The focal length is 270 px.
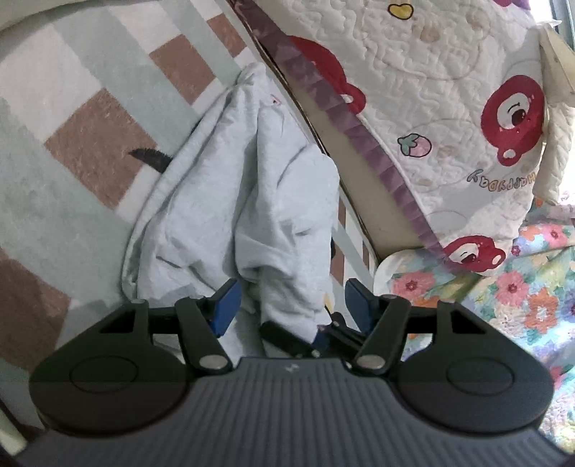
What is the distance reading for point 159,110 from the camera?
19.6cm

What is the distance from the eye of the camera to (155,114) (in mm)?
192

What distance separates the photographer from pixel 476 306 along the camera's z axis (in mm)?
804

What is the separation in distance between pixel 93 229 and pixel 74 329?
0.064 meters

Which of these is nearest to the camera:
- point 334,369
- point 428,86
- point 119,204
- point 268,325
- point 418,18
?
point 334,369

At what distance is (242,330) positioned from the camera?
9.31 inches

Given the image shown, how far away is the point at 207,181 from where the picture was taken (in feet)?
0.666

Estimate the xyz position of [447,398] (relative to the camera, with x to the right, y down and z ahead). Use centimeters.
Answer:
(3.6, 3.9, 4.4)

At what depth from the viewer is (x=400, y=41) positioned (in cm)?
34.4

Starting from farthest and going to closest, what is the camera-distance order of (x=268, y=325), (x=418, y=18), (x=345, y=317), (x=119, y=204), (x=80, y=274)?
1. (x=345, y=317)
2. (x=418, y=18)
3. (x=268, y=325)
4. (x=119, y=204)
5. (x=80, y=274)

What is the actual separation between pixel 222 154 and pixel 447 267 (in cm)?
82.0

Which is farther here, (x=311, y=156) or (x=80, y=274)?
(x=311, y=156)

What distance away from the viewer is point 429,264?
790 millimetres

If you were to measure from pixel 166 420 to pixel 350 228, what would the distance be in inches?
23.74

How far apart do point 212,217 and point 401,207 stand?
543 mm

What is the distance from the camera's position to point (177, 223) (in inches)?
6.74

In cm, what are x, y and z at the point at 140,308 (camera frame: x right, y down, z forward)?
(-5.6, 3.0, 8.6)

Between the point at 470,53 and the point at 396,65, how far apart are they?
0.150 metres

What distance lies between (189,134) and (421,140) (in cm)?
46.4

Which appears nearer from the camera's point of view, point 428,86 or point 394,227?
point 428,86

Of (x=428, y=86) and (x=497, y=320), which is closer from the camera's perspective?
(x=428, y=86)

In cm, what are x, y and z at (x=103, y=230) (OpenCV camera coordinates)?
(-11.9, 0.3, 14.3)

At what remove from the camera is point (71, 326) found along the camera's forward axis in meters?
0.109
